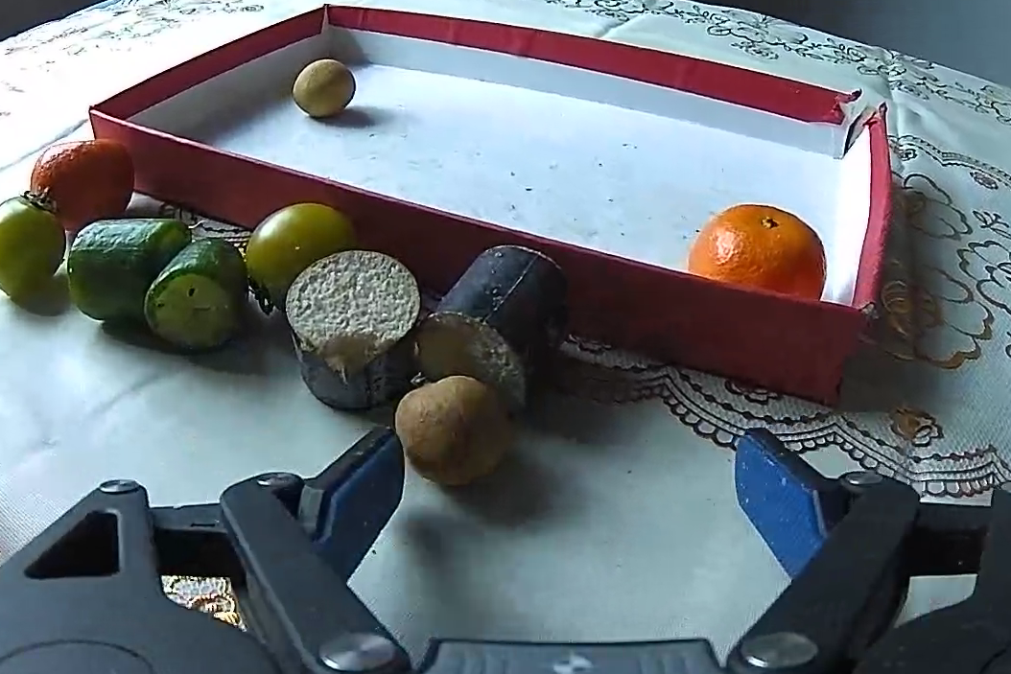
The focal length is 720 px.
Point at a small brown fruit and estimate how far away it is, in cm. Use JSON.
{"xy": [451, 425], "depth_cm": 15.9}
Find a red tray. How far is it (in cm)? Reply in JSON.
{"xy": [632, 303], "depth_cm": 20.6}
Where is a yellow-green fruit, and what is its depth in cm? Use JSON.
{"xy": [323, 87], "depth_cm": 32.6}
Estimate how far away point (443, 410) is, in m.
0.16
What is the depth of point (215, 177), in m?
0.24
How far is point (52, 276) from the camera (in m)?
0.21
